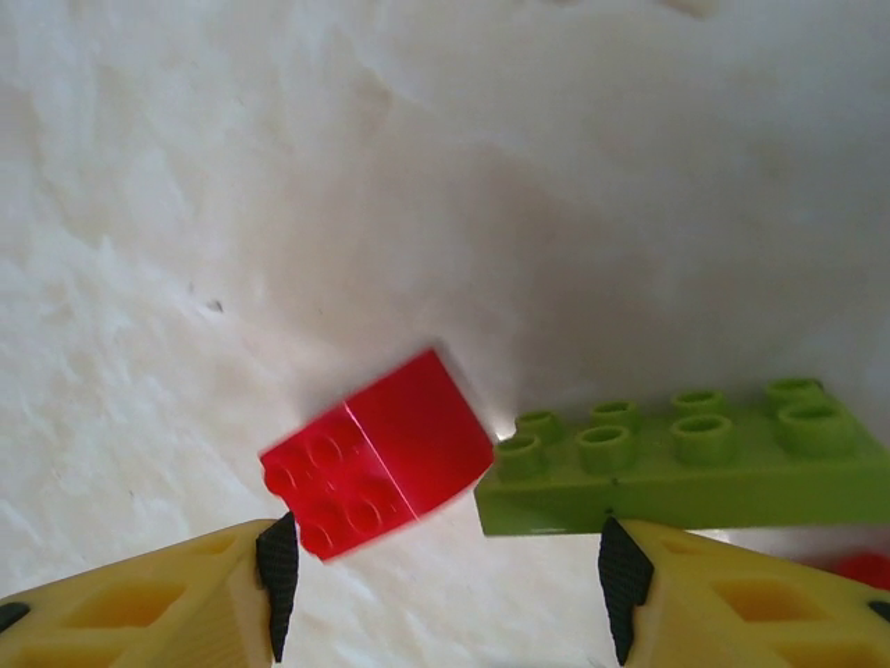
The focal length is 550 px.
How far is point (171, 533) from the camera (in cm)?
18.2
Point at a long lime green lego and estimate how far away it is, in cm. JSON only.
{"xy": [786, 458], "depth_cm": 8.7}
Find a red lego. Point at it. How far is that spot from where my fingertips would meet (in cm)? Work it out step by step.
Where the fingertips would meet: at (448, 546), depth: about 9.3 cm
Red lego: at (403, 446), depth: about 12.1 cm
Ahead = object depth - fingertip depth = 12.1 - 9.3 = 2.8 cm
Right of the fingertips: about -1.0 cm
Down from the fingertips: about -1.2 cm
Total distance = sqrt(ahead^2 + right^2 + down^2) = sqrt(2.8^2 + (-1.0)^2 + (-1.2)^2) = 3.2 cm
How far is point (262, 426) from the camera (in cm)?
15.7
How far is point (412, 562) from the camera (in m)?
0.147
